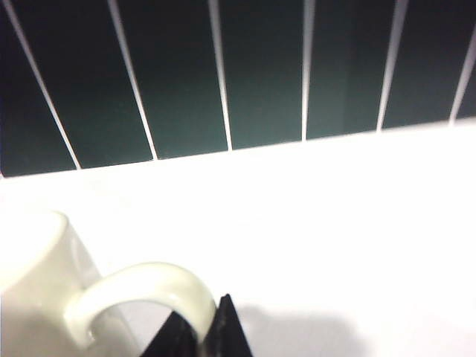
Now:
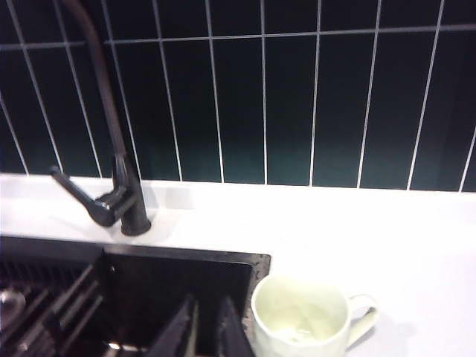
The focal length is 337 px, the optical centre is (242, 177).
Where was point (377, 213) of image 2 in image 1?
[266, 184]
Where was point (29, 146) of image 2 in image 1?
out of view
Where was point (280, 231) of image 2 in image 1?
[115, 247]
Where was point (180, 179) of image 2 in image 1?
out of view
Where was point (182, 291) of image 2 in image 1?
out of view
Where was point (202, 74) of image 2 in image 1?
out of view
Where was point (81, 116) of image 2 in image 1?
out of view
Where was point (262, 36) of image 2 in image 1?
out of view
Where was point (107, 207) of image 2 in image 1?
out of view
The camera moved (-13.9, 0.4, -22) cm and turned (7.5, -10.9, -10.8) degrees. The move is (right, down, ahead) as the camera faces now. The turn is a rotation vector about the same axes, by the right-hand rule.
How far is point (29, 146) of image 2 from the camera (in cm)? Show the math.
In image 1: out of view, so can't triangulate
Depth ≈ 65.1 cm
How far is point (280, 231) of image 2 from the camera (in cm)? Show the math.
In image 1: (115, 247)
Lens distortion: small
Without the rotation = (115, 247) rotated by (-7.5, 10.9, 10.8) degrees = (167, 270)
Parallax in x = 167 − 280 = -113 px
Pixels from centre = 167 − 242 = -75 px
Depth = (focal length × move right − pixels from centre × move ahead) / parallax = (337 × (-13.9) − (-75) × (-22)) / (-113) = (-4684.3 − 1650) / (-113) = -6334.3 / (-113) = 56.1 cm
